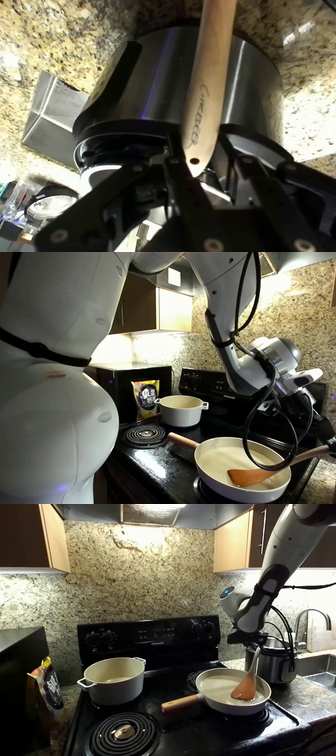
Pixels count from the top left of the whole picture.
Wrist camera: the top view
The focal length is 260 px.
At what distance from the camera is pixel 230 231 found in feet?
0.281

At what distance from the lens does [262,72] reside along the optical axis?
0.948 ft

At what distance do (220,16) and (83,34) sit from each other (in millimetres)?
296

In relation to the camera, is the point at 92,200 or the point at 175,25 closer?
the point at 92,200

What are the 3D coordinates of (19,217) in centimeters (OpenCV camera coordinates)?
(-71.5, 44.0, 119.4)

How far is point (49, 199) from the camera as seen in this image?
1.095 meters

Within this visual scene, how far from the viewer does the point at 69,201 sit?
116.0 cm

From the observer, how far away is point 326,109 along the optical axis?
15.73 inches

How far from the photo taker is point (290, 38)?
0.321 meters

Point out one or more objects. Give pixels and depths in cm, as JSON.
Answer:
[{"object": "handle", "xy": [212, 69], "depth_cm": 15.0}]

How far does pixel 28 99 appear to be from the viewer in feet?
1.940

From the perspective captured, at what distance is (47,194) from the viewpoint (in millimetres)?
1062

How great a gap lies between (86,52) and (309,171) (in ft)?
1.268

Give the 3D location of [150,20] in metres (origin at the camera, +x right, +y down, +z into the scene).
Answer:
(-0.024, -0.142, 0.343)

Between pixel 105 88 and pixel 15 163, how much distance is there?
1.000 m

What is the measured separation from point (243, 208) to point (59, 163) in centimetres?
95.5

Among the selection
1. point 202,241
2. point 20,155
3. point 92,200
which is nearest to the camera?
point 202,241

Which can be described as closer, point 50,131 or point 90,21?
point 90,21
